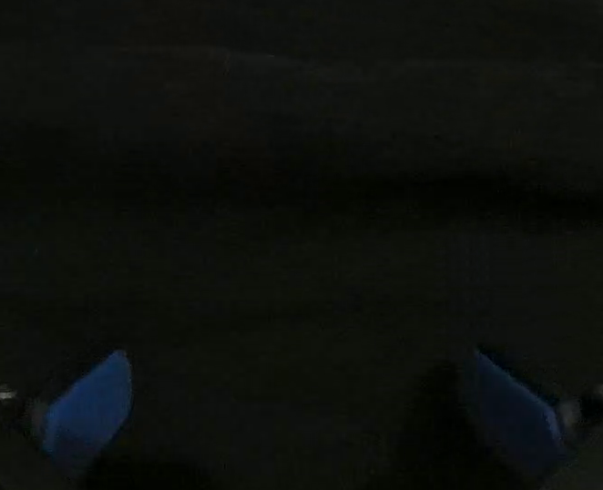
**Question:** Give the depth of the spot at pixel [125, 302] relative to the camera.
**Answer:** It's roughly 15.0 centimeters from the lens.

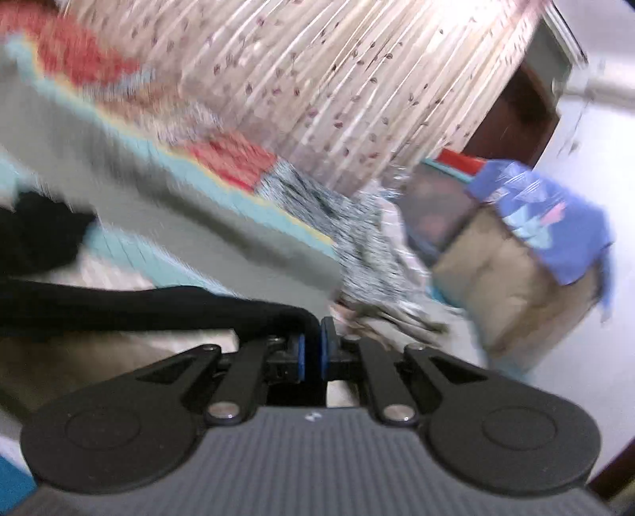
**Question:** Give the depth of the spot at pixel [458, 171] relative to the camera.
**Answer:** It's roughly 109.4 centimeters from the lens.

